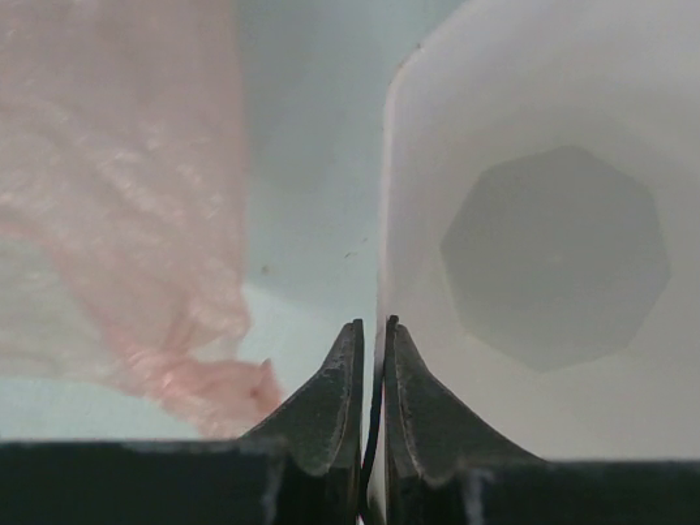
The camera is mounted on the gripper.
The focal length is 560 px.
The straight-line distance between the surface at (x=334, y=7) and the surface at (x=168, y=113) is 15.4 cm.
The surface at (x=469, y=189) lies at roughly 39.5 cm from the camera.
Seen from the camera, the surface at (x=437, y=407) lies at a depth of 8.9 cm.
